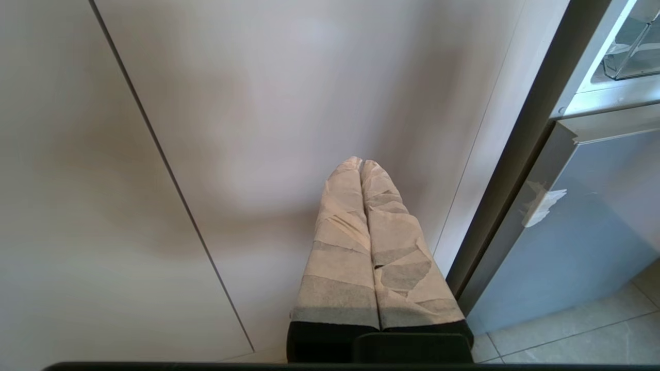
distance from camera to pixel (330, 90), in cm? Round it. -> Pixel (330, 90) sits about 39 cm away.
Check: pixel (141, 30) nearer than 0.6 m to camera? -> yes
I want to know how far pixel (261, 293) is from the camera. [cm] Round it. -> Roughly 67 cm.
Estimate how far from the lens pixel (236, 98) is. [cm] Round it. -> I'd estimate 36 cm.
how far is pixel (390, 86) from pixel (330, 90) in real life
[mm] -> approx 79 mm
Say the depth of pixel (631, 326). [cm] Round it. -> Looks like 107 cm.
